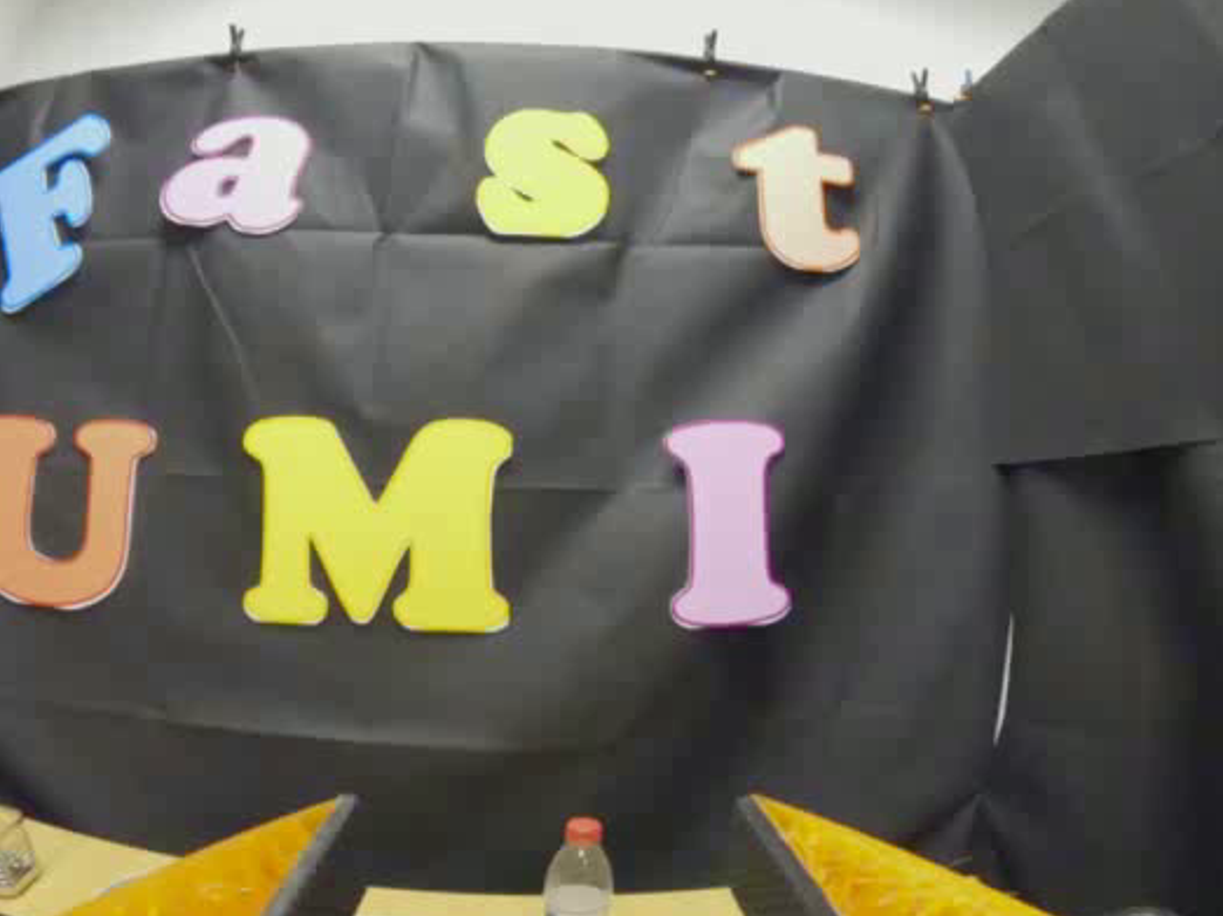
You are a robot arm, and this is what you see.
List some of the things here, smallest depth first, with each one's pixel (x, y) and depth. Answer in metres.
1. yellow letter: [434, 507], 0.948 m
2. pink letter: [244, 174], 0.952 m
3. pink letter: [729, 584], 0.955 m
4. yellow letter: [542, 183], 0.999 m
5. orange letter: [788, 165], 1.026 m

